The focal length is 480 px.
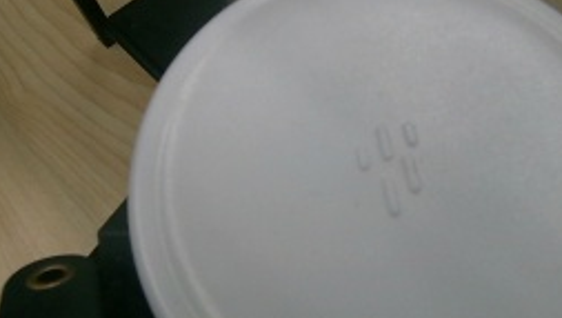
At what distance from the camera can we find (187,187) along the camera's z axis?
7.3 centimetres

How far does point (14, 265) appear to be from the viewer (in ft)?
0.824

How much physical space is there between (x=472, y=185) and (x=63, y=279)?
6.1 centimetres

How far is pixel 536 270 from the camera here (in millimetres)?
64

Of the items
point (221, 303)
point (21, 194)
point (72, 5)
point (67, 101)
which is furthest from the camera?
point (72, 5)

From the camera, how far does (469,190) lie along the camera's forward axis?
6.8 centimetres

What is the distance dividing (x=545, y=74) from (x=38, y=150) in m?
0.269

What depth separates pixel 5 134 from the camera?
0.282 meters

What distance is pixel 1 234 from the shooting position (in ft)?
0.847

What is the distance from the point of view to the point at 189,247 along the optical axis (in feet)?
0.227

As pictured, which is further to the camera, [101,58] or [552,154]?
[101,58]

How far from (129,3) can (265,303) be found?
27.5 centimetres

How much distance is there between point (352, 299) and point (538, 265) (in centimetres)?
2.6

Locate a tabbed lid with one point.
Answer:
(392, 161)

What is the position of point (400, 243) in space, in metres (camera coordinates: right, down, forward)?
(0.017, 0.012, 0.067)

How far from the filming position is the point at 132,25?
291mm

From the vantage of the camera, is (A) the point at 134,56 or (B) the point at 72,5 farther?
(B) the point at 72,5

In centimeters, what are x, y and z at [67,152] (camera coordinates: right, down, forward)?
(-11.7, -0.4, 27.5)
